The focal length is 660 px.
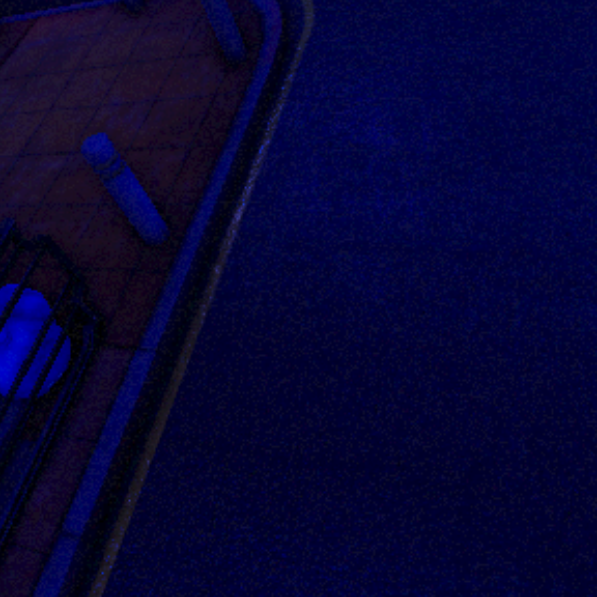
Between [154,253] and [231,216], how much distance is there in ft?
2.38

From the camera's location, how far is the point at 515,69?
5508 millimetres

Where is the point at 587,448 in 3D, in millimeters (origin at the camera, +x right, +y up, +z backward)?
(1488, -749, -3772)

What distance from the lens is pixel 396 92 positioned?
5767mm

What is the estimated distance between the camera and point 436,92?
5.62m

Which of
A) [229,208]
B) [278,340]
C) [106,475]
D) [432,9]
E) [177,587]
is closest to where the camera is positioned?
[177,587]

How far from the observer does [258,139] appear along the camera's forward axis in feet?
19.5

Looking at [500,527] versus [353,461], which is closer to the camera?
[500,527]

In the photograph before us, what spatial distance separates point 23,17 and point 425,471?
818 cm

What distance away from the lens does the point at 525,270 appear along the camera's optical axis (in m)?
4.45

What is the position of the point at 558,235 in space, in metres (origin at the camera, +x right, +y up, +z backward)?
(1.68, 0.45, -4.53)

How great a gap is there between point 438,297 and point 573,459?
1.24m

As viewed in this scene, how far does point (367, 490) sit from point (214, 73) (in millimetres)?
4325

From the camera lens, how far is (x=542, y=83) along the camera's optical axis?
5.33 m

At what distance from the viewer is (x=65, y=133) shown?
21.6 feet

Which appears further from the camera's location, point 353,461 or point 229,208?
point 229,208

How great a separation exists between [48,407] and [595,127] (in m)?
4.41

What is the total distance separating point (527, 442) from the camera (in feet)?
12.7

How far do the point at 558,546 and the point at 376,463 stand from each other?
0.98m

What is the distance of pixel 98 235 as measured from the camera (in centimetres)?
553

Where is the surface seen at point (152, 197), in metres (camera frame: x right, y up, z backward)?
(-1.28, 0.90, -5.61)

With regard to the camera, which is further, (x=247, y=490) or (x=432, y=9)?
(x=432, y=9)

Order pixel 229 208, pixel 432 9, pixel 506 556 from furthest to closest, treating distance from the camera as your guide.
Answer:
pixel 432 9, pixel 229 208, pixel 506 556
